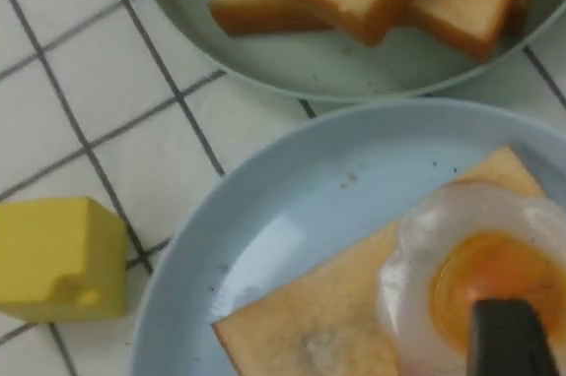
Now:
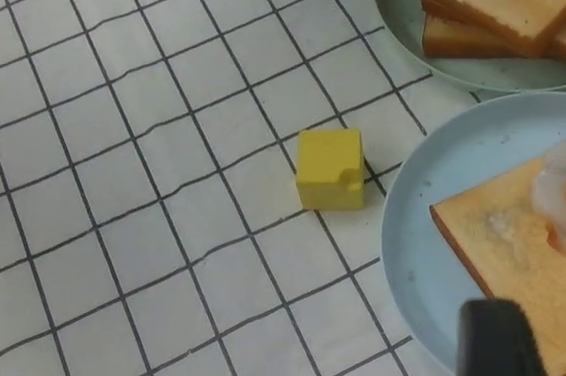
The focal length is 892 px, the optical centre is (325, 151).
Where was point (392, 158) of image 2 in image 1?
[168, 224]
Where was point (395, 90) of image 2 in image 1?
[179, 96]
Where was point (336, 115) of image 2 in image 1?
[84, 149]
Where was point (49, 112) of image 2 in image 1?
out of view
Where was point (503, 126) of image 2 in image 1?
[343, 157]
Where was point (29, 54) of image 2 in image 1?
out of view
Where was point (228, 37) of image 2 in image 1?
out of view
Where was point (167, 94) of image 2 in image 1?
out of view
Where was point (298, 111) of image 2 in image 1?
[30, 145]
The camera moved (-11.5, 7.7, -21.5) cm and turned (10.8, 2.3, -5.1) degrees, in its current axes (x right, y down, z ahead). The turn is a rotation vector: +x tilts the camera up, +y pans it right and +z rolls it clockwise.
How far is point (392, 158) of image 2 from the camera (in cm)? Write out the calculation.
Match in image 1: (168, 224)
Lens distortion: small
Corrected for the turn = (168, 224) rotated by (-10.8, -2.3, 5.1) degrees = (111, 382)
Parallax in x = 111 - 392 = -281 px
Pixels from centre = 111 - 325 = -214 px
Depth = (focal length × move right - pixels from centre × move ahead) / parallax = (892 × (-11.5) - (-214) × (-21.5)) / (-281) = (-10258 - 4601) / (-281) = -14859 / (-281) = 52.9 cm
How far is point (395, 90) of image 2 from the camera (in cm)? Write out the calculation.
Match in image 1: (179, 96)
Lens distortion: small
Corrected for the turn = (179, 96) rotated by (-10.8, -2.3, 5.1) degrees = (139, 250)
Parallax in x = 139 - 395 = -256 px
Pixels from centre = 139 - 325 = -186 px
Depth = (focal length × move right - pixels from centre × move ahead) / parallax = (892 × (-11.5) - (-186) × (-21.5)) / (-256) = (-10258 - 3999) / (-256) = -14257 / (-256) = 55.7 cm
